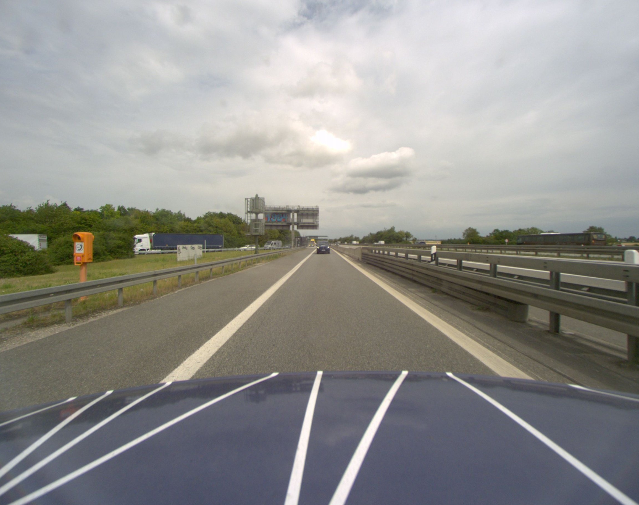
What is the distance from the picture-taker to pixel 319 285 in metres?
9.57

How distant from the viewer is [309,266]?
17026 millimetres

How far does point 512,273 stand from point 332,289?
5412mm

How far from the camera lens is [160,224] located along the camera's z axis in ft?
189

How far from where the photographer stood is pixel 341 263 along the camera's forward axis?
19.2 m

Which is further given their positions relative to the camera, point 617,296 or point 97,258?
point 97,258

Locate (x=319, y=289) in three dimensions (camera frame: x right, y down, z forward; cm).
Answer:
(0, 129, 890)

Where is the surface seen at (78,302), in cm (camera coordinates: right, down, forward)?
(-513, 104, 538)

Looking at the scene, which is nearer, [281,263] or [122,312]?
[122,312]

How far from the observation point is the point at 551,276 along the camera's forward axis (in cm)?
370

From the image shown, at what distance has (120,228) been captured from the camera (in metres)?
49.2

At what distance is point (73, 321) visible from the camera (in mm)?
5708

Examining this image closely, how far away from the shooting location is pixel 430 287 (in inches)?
307

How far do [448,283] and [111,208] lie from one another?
82.6 metres

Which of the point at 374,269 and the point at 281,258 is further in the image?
the point at 281,258

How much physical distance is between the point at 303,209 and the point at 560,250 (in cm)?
5264

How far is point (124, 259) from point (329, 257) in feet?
89.0

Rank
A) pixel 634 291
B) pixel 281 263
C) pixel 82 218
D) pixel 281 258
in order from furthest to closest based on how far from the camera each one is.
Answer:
pixel 82 218, pixel 281 258, pixel 281 263, pixel 634 291

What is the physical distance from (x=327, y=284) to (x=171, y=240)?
48461 mm

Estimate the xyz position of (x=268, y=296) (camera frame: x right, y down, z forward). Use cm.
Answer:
(-166, 142, 819)

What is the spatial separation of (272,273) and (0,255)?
653 inches

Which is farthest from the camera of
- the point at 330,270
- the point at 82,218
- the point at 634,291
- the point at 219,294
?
the point at 82,218

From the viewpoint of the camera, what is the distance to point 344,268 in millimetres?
15551
